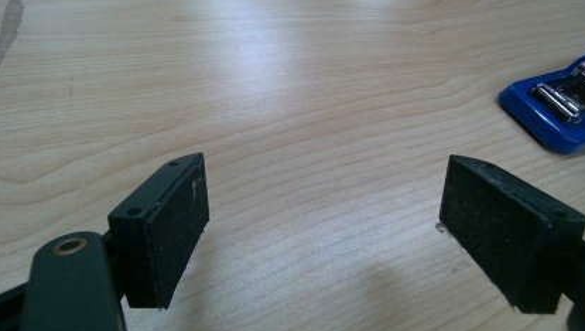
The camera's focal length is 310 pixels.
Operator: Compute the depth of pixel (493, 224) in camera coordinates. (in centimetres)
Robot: about 6.8 cm
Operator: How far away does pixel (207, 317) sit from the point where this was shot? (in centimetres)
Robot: about 9.8 cm
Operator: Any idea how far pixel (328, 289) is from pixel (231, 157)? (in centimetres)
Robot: about 6.8 cm
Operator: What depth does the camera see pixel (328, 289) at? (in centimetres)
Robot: about 10.8 cm
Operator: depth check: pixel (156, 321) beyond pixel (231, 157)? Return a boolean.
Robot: false
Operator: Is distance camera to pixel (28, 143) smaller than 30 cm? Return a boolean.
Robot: true
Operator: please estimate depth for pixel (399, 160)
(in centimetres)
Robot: about 14.6 cm
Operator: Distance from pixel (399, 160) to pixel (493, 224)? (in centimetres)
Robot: about 7.9 cm
